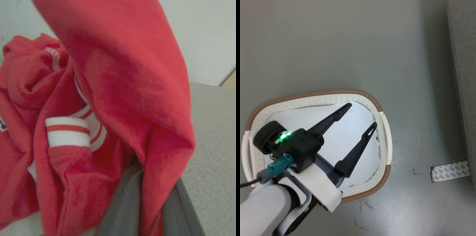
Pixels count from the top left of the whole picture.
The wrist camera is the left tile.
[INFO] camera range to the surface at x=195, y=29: 59.8 cm
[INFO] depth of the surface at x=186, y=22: 56.6 cm
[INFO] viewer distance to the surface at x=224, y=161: 21.6 cm
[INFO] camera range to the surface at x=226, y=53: 75.2 cm
